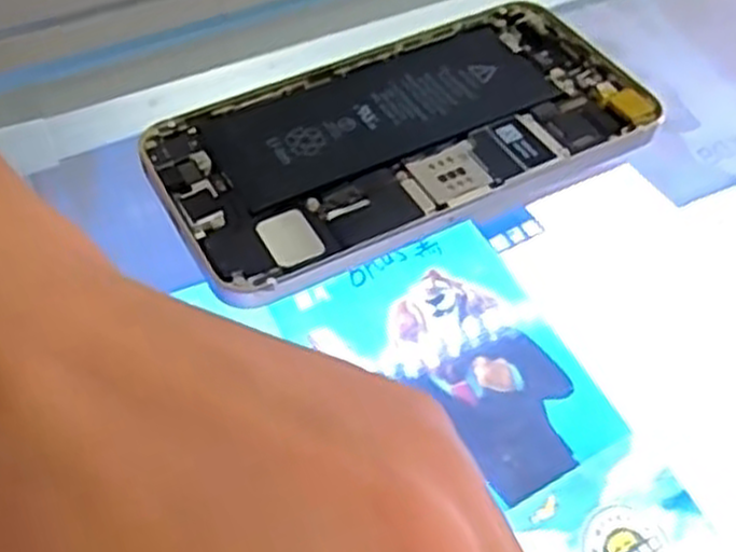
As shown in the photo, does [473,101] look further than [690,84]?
No

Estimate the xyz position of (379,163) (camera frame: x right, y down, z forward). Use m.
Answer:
(0.003, -0.027, 0.204)

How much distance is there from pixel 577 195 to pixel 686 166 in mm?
125

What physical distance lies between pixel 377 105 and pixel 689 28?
43.2cm

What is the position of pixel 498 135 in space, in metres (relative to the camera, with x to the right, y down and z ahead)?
(0.032, -0.035, 0.213)

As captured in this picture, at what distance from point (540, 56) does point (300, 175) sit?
8.3cm

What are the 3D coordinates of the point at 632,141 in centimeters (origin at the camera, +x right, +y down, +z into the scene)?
(6.4, -3.4, 21.5)

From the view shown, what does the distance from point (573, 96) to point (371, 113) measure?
2.15 inches

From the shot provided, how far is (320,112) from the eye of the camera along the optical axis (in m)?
0.212

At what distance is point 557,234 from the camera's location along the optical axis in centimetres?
39.9

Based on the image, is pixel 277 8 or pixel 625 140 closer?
pixel 625 140

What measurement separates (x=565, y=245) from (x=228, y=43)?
0.692 ft

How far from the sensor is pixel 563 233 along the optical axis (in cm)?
40.0

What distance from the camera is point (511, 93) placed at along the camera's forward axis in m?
0.224

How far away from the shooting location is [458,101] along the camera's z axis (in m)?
0.218

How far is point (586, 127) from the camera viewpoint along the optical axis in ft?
0.714

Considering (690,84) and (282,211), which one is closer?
(282,211)

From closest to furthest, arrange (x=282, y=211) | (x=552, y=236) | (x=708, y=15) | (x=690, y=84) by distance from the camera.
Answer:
1. (x=282, y=211)
2. (x=552, y=236)
3. (x=690, y=84)
4. (x=708, y=15)

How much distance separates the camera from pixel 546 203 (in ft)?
1.317

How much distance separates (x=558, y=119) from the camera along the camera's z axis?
21.9 centimetres

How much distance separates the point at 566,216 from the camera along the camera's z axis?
403 millimetres

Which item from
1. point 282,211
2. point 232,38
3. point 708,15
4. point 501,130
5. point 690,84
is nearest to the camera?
point 282,211

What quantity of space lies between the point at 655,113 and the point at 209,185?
0.113 metres
